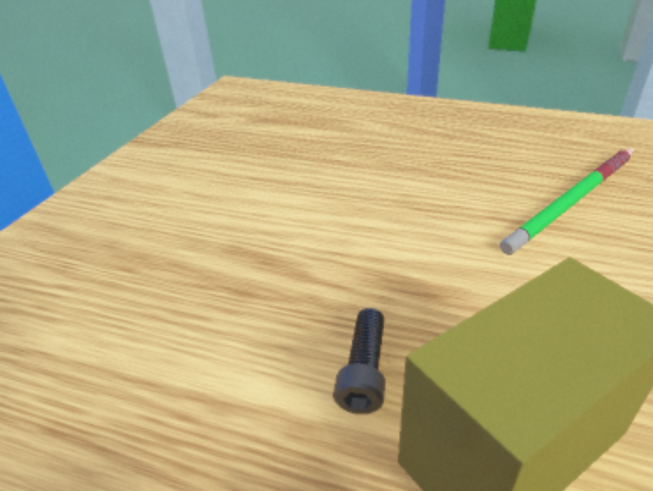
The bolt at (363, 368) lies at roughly 181 mm from the camera.
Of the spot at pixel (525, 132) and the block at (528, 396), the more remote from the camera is the spot at pixel (525, 132).
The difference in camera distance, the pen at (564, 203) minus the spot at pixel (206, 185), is -50 mm.
